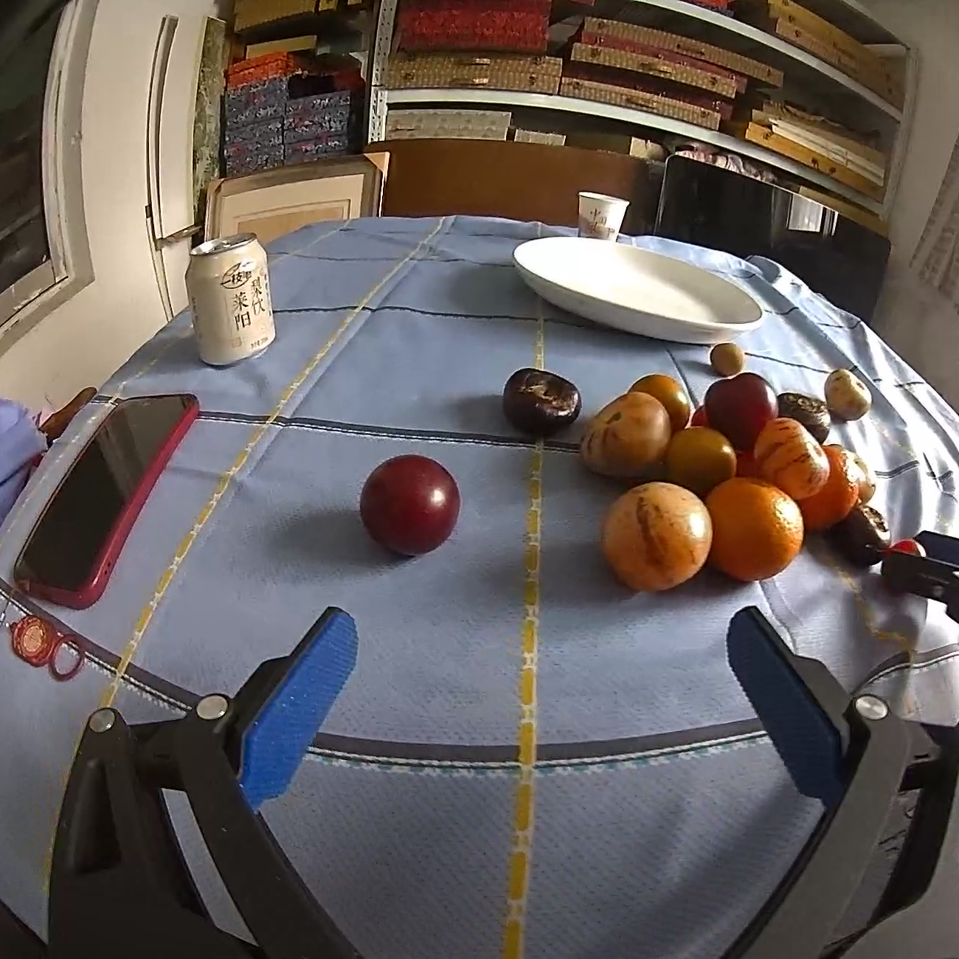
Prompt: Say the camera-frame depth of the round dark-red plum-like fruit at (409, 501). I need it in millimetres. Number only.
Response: 163

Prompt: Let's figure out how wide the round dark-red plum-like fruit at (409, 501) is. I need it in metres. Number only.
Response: 0.039

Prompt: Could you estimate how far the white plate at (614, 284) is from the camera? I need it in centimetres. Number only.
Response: 46.3

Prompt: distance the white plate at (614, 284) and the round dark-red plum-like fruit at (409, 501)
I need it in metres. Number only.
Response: 0.399

